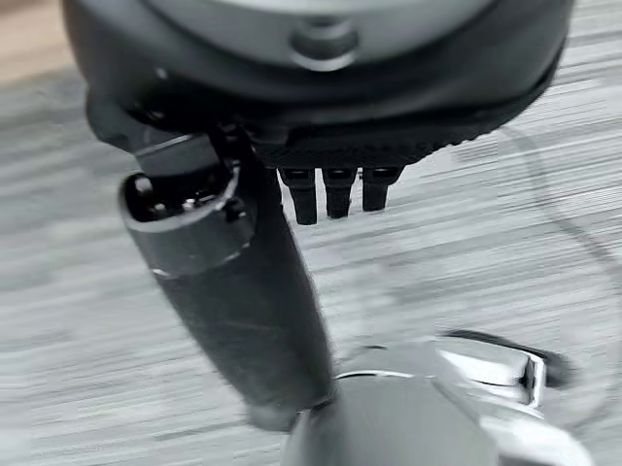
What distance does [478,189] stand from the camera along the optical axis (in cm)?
63.6

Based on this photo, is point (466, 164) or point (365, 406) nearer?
point (365, 406)

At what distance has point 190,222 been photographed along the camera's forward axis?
0.071m

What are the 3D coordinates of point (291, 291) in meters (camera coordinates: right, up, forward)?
(-0.007, -0.017, 0.101)

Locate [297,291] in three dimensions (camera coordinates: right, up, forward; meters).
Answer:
(-0.004, -0.018, 0.105)

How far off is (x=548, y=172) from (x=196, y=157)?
79.1cm

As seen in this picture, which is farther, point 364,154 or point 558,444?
point 558,444

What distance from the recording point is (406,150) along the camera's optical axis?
0.235 ft

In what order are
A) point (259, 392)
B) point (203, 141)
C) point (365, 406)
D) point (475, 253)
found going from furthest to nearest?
point (475, 253), point (365, 406), point (259, 392), point (203, 141)

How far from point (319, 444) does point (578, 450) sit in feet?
0.643

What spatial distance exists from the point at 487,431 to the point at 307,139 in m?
0.229

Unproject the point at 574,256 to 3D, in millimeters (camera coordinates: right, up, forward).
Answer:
(547, -29, 605)

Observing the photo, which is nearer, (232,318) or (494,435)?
(232,318)

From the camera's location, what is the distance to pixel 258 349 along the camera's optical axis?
0.104 meters

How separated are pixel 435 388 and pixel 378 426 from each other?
64 mm

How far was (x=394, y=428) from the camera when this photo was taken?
171 millimetres

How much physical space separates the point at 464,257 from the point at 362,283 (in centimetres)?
21.9

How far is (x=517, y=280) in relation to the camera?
607 mm

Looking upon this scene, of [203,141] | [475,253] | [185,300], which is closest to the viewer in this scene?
[203,141]

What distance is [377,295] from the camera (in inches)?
24.37

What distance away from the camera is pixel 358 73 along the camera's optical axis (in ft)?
0.161

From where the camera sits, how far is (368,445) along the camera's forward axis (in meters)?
0.162

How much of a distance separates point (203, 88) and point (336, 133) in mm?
26
